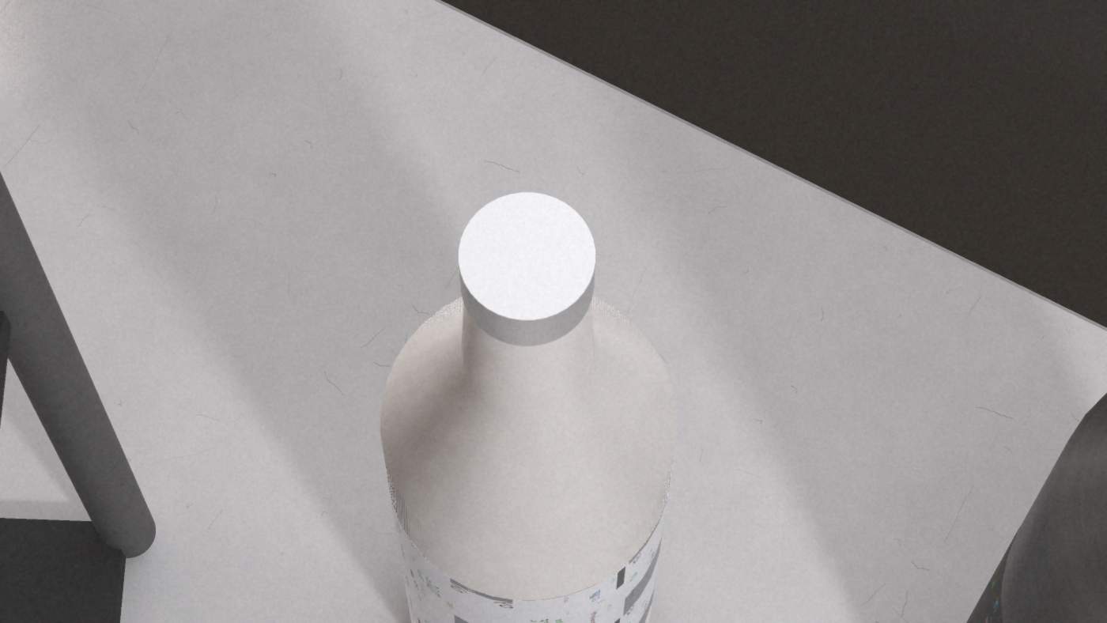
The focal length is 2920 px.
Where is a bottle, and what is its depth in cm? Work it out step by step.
Pixel: (528, 436)
Endpoints: (380, 407), (675, 407)
Apparent span = 675 - 380 = 295 px
Physical span ≈ 7.5 cm
Depth = focal length × physical span / apparent span = 2920 × 7.5 / 295 = 74.2 cm
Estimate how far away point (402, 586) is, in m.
0.922
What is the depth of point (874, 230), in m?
0.965
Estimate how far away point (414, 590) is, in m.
0.828
